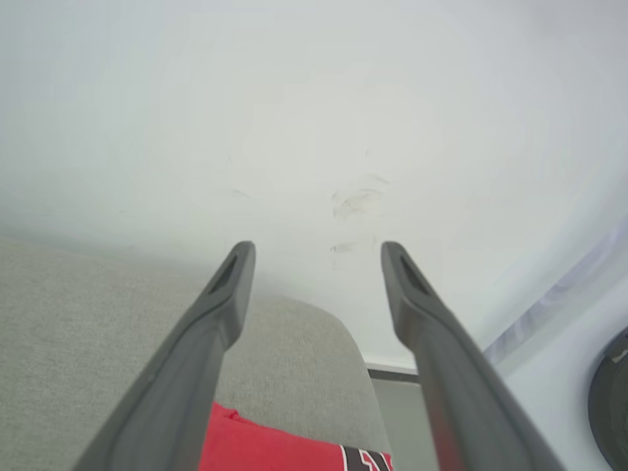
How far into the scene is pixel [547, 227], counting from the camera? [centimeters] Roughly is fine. Roughly 59cm
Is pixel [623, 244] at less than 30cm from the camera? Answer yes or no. No
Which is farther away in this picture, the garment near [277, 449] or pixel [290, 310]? Pixel [290, 310]
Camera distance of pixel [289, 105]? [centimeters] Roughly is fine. Roughly 43cm
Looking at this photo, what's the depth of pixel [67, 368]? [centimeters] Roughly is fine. Roughly 26cm
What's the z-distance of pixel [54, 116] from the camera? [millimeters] Roughly 404mm
